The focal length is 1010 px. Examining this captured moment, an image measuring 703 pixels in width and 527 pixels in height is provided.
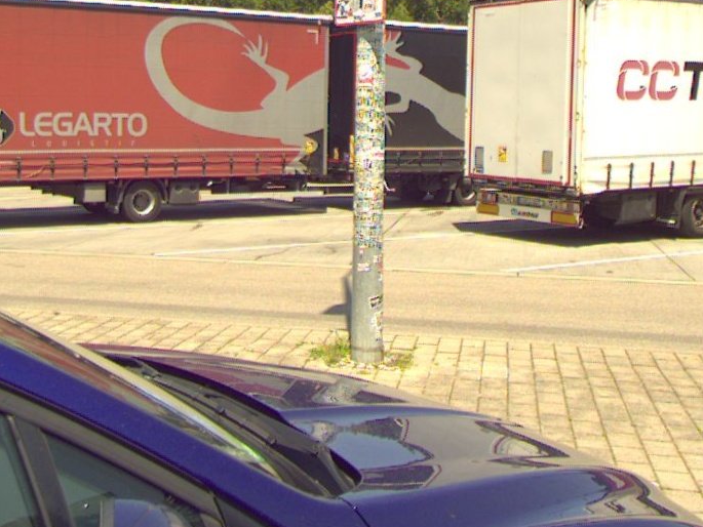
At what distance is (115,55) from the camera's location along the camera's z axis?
1810 centimetres

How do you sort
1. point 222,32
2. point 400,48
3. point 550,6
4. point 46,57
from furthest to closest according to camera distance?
point 400,48
point 222,32
point 46,57
point 550,6

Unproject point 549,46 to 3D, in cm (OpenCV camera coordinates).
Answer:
(311, -336, 1639)

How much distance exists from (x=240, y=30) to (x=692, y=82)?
8.30 metres

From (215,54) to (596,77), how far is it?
284 inches

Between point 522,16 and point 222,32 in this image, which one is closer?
point 522,16

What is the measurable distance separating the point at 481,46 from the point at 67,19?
737 cm

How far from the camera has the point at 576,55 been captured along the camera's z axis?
16.1 meters

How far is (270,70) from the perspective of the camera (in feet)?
66.1

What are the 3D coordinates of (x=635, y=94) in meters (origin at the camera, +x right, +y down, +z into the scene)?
(4.58, -2.68, 17.00)

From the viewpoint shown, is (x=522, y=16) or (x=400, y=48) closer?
(x=522, y=16)

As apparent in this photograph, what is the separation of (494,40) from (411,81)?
5.13m

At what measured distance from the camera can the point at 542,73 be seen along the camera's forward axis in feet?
54.1

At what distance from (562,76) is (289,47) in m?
6.51

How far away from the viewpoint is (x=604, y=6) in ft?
53.6

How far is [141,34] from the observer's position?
18.4 metres

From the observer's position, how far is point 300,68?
20.6 m

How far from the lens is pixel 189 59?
19046 mm

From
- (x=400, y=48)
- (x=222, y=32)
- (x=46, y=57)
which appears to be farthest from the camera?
(x=400, y=48)

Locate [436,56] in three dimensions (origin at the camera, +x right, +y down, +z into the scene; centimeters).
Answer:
(186, -448, 2270)

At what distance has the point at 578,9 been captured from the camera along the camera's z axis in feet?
52.5

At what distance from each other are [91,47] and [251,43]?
3.48m
